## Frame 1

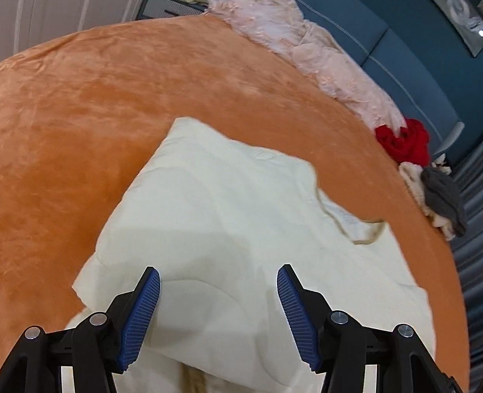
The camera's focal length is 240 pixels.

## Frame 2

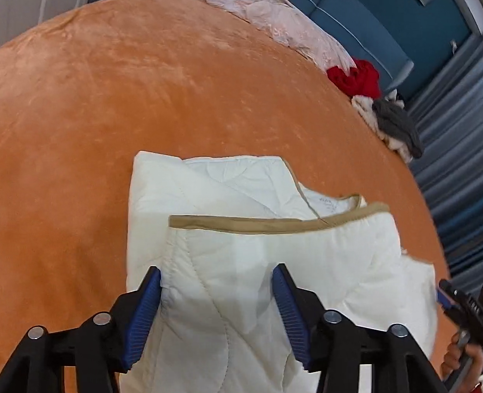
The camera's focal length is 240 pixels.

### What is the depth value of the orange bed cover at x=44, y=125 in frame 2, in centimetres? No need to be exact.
17 centimeters

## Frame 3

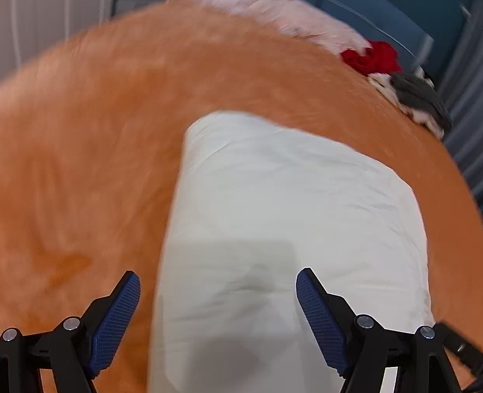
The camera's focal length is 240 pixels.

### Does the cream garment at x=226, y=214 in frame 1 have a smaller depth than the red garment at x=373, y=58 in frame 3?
yep

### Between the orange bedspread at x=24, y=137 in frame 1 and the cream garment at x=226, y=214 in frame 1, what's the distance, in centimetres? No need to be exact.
21 centimeters

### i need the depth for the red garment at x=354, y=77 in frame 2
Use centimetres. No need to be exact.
117 centimeters

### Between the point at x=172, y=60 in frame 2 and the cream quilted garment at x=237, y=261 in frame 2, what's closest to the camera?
the cream quilted garment at x=237, y=261 in frame 2

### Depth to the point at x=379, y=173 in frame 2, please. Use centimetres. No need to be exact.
69 centimeters

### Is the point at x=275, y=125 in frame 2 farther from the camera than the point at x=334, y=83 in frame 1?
nope

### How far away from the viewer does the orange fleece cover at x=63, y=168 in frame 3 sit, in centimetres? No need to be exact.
21 centimeters

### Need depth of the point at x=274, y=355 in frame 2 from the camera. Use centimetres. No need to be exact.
13 centimeters

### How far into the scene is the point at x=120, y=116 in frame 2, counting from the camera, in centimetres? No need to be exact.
23 centimeters

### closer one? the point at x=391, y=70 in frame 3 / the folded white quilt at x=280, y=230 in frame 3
the folded white quilt at x=280, y=230 in frame 3

